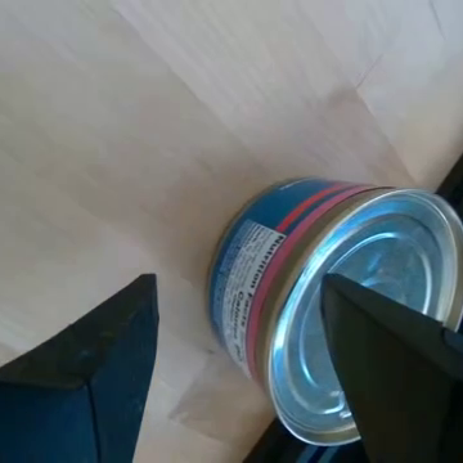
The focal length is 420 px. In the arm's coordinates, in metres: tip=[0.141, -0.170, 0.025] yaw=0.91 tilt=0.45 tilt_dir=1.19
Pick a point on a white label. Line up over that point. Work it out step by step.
White label: pixel (261, 239)
Spot straight below the gripper: (180, 258)
Offset right in the picture ≈ 0.020 m
Offset up in the picture ≈ 0.010 m
Picture right, in the arm's axes = (cos(yaw), sin(yaw)) = (cos(0.91), sin(0.91)) = (0.614, 0.790)
Picture up, in the arm's axes = (-sin(yaw), cos(yaw)) = (-0.790, 0.614)
Move = offset right × picture right + offset up × picture up = 0.020 × (0.614, 0.790) + 0.010 × (-0.790, 0.614) = (0.004, 0.022) m
New position = tip + move = (0.141, -0.170) + (0.004, 0.022) = (0.145, -0.148) m
Length of the move = √(0.004² + 0.022²) = 0.022 m
Lined up before the move (within 0.02 m)? 0.022 ≥ 0.02, so no
